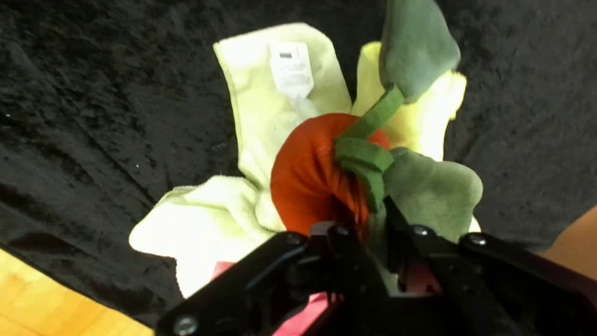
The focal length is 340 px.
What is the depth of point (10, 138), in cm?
29.4
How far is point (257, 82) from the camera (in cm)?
28.1
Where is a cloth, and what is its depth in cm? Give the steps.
Location: (212, 220)
Opposite edges: (176, 273), (309, 26)
Size in the image = sqrt((309 - 176)**2 + (273 - 26)**2) = 281 px
Actual size ~ 24.1 cm
Depth = focal length * actual size / size in the image = 340 * 24.1 / 281 = 29.2 cm
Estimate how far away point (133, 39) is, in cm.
27.9
